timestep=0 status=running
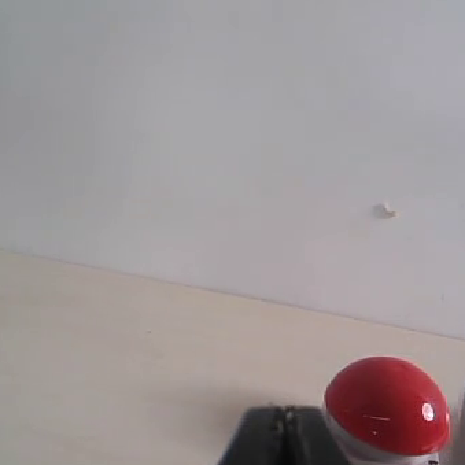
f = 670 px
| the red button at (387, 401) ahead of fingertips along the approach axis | 0.288 metres |
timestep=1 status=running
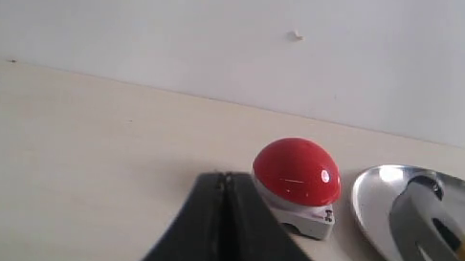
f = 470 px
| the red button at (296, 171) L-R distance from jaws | right by 0.069 metres |
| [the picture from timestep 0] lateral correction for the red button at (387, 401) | right |
